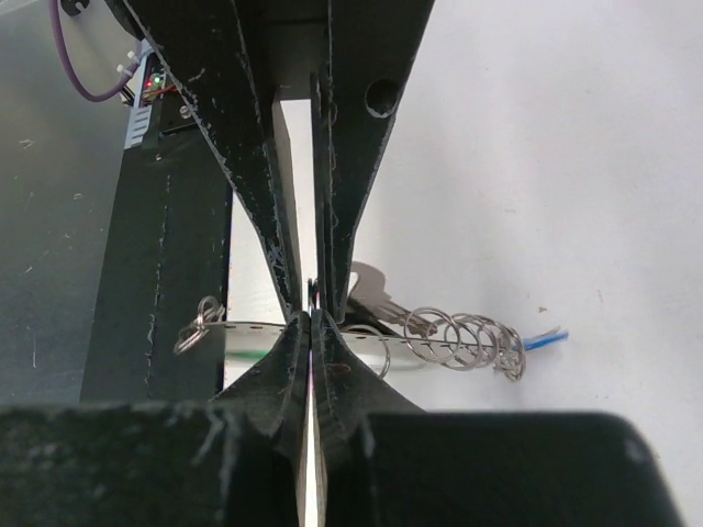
What's the camera's distance to pixel column 359, row 246? Report lengths in centimeters. Leave out the unit.
37.6
Find the depth of pixel column 265, row 37. Report lengths in centimeters. Leave out the unit.
10.2
Pixel column 469, row 49 — depth? Report lengths in centimeters. Leave out the unit.
43.3
I want the one farther from the camera, pixel column 543, row 400 or pixel column 564, row 76.
pixel column 564, row 76
please estimate depth for pixel column 221, row 147
Report lengths in centimeters. Leave out the unit.
11.6
I want to know how far pixel column 459, row 247 is from the camera. Report lengths in centimeters. Leave out the unit.
35.6
